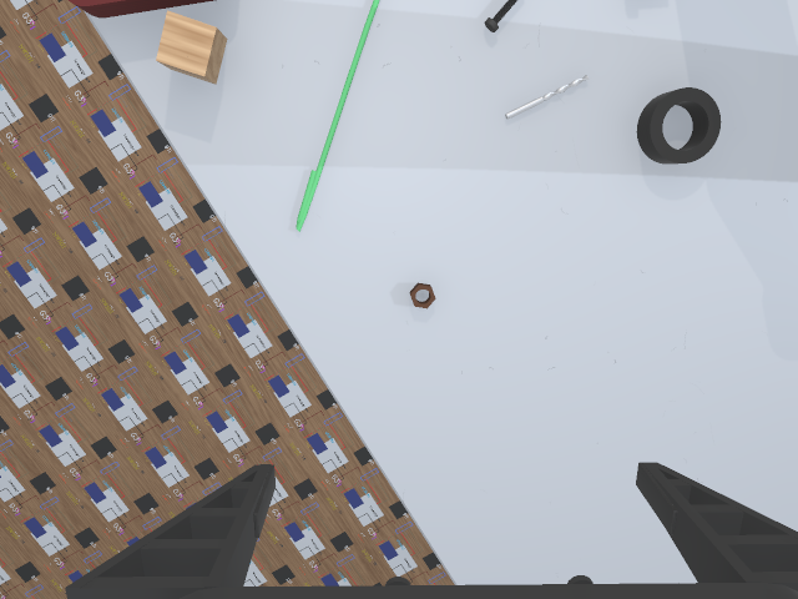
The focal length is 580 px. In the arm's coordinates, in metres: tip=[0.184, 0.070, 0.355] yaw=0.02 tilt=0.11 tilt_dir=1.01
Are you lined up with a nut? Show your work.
Nut: at (425, 302)
Spot straight below the gripper: (396, 295)
Error right in the picture ≈ 0.020 m
Error up in the picture ≈ -0.003 m
Picture right, in the arm's axes = (cos(yaw), sin(yaw)) = (cos(0.02), sin(0.02)) = (1.000, 0.020)
Picture up, in the arm's axes = (-sin(yaw), cos(yaw)) = (-0.020, 1.000)
Move = error right × picture right + error up × picture up = 0.020 × (1.000, 0.020) + (-0.003) × (-0.020, 1.000) = (0.020, -0.003) m
New position = tip + move = (0.184, 0.070) + (0.020, -0.003) = (0.204, 0.067) m
Length of the move = √(0.020² + (-0.003)²) = 0.02022 m
Lined up (within 0.02 m)? 0.02022 ≥ 0.02, so no
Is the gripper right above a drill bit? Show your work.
Drill bit: at (544, 97)
Spot straight below the gripper: (396, 295)
Error right in the picture ≈ 0.101 m
Error up in the picture ≈ 0.136 m
Picture right, in the arm's axes = (cos(yaw), sin(yaw)) = (cos(0.02), sin(0.02)) = (1.000, 0.020)
Picture up, in the arm's axes = (-sin(yaw), cos(yaw)) = (-0.020, 1.000)
Move = error right × picture right + error up × picture up = 0.101 × (1.000, 0.020) + 0.136 × (-0.020, 1.000) = (0.098, 0.138) m
New position = tip + move = (0.184, 0.070) + (0.098, 0.138) = (0.282, 0.208) m
Length of the move = √(0.098² + 0.138²) = 0.169 m
Lined up (within 0.02 m)? 0.169 ≥ 0.02, so no
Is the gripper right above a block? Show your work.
Block: at (191, 48)
Spot straight below the gripper: (396, 295)
Error right in the picture ≈ -0.125 m
Error up in the picture ≈ 0.161 m
Picture right, in the arm's axes = (cos(yaw), sin(yaw)) = (cos(0.02), sin(0.02)) = (1.000, 0.020)
Picture up, in the arm's axes = (-sin(yaw), cos(yaw)) = (-0.020, 1.000)
Move = error right × picture right + error up × picture up = -0.125 × (1.000, 0.020) + 0.161 × (-0.020, 1.000) = (-0.128, 0.159) m
New position = tip + move = (0.184, 0.070) + (-0.128, 0.159) = (0.056, 0.229) m
Length of the move = √((-0.128)² + 0.159²) = 0.204 m
Lined up (within 0.02 m)? 0.204 ≥ 0.02, so no
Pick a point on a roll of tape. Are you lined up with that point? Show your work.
Roll of tape: at (701, 124)
Spot straight below the gripper: (396, 295)
Error right in the picture ≈ 0.209 m
Error up in the picture ≈ 0.119 m
Picture right, in the arm's axes = (cos(yaw), sin(yaw)) = (cos(0.02), sin(0.02)) = (1.000, 0.020)
Picture up, in the arm's axes = (-sin(yaw), cos(yaw)) = (-0.020, 1.000)
Move = error right × picture right + error up × picture up = 0.209 × (1.000, 0.020) + 0.119 × (-0.020, 1.000) = (0.207, 0.123) m
New position = tip + move = (0.184, 0.070) + (0.207, 0.123) = (0.391, 0.193) m
Length of the move = √(0.207² + 0.123²) = 0.241 m
Lined up (within 0.02 m)? 0.241 ≥ 0.02, so no
